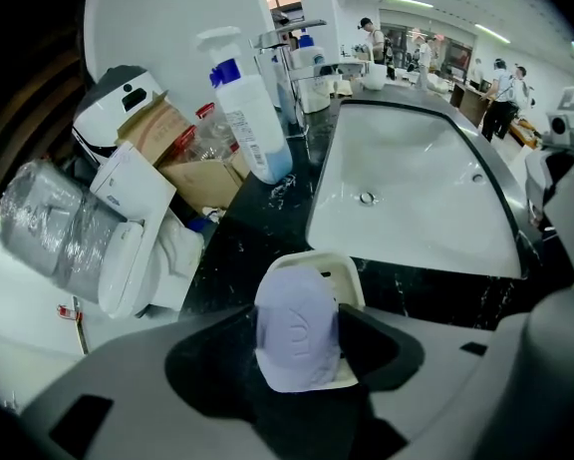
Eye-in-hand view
1. Find the white soap dish. Give the pixel, then the depth in centimeters.
(326, 267), 11.9 centimetres
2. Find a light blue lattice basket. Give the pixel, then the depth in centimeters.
I'd need a view that shows the light blue lattice basket, and this one doesn't.
3. In three-dimensional space, how far apart are the point at (417, 209) and the point at (198, 257)?
Just about 102.1 centimetres.
4. When you look at this photo, can you tell me which of the two, the point at (206, 150) or the point at (266, 327), is positioned farther away from the camera that took it?
The point at (206, 150).
